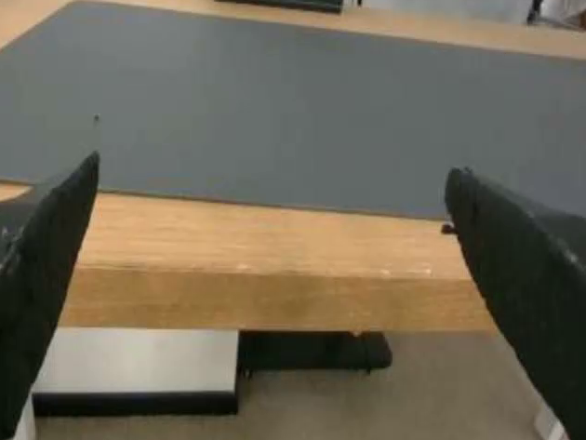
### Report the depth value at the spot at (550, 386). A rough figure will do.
10 centimetres

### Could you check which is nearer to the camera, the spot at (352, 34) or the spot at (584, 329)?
The spot at (584, 329)

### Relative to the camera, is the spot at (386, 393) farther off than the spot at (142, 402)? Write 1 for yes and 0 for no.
1

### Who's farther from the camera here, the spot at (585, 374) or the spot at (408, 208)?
The spot at (408, 208)

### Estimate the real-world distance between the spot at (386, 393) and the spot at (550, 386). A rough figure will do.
124 centimetres

